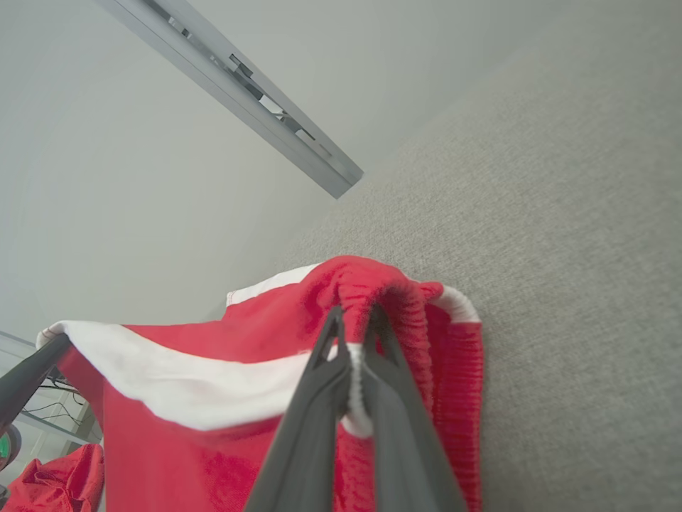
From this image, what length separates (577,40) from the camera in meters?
0.202

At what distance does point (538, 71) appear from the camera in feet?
0.704

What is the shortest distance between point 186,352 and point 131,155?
0.535 m

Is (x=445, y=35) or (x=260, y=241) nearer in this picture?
(x=445, y=35)

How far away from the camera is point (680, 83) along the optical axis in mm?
131

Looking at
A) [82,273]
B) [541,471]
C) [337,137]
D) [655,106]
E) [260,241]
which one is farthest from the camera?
[82,273]

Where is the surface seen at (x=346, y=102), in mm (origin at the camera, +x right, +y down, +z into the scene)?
(8, -232, 549)

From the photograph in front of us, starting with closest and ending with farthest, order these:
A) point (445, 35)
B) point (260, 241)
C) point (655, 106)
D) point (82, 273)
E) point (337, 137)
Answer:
1. point (655, 106)
2. point (445, 35)
3. point (337, 137)
4. point (260, 241)
5. point (82, 273)

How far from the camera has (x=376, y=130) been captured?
0.576 metres

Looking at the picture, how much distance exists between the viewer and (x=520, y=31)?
470 millimetres

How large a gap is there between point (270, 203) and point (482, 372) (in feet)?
1.938

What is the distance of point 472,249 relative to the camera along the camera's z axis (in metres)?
0.160

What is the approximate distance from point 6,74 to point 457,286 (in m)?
0.725

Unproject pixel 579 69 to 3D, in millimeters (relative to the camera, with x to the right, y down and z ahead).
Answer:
(125, -98, 184)

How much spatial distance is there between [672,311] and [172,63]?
61.3 centimetres

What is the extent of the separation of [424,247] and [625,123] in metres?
0.099

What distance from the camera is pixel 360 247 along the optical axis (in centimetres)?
23.9

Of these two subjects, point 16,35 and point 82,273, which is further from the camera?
point 82,273

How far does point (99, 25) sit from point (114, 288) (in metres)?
0.563

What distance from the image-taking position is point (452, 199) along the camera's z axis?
0.641 feet

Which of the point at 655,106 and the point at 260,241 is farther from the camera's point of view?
the point at 260,241

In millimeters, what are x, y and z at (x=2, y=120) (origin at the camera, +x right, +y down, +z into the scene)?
(-549, -220, 577)

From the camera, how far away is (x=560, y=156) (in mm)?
155
